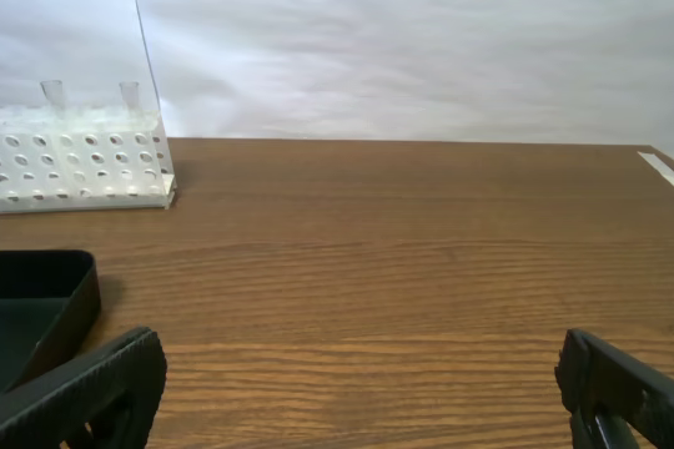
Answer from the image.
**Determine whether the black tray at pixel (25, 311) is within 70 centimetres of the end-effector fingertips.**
Yep.

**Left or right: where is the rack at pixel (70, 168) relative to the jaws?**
Left.

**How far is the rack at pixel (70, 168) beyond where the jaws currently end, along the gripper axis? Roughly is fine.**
28 centimetres.

